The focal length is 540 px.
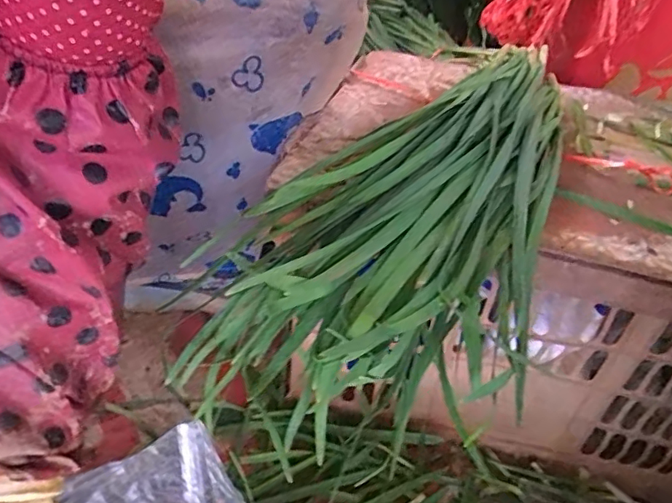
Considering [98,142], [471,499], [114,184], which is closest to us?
[98,142]

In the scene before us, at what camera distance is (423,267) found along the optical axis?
29.9 cm

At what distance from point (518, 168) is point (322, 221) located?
0.142 m

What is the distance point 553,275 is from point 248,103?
0.243 meters

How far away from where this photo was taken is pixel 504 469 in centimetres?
51.4

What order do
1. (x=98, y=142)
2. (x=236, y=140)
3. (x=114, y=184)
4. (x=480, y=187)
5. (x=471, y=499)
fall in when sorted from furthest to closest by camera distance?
(x=471, y=499) > (x=236, y=140) > (x=480, y=187) > (x=114, y=184) > (x=98, y=142)

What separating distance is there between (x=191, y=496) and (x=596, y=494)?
1.216 feet

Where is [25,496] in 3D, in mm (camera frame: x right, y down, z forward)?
(-161, 127, 282)

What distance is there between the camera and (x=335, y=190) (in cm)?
38.9

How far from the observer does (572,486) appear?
507 millimetres

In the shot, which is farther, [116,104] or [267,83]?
[267,83]

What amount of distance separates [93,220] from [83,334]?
63mm

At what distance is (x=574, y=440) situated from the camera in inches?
20.02

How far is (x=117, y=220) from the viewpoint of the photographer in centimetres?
29.3

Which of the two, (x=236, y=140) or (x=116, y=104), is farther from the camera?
(x=236, y=140)

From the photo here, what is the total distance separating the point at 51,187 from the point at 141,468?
206 mm

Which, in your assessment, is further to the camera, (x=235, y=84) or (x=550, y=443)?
(x=550, y=443)

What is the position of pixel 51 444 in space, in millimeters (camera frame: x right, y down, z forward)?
(-151, 103, 289)

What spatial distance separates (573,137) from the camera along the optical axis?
0.475 metres

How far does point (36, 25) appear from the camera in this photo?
0.216 m

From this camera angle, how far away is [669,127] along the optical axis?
49.1 centimetres

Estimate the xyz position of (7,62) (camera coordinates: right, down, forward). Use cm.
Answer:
(-13.8, -8.0, 22.9)

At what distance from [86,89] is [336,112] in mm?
271
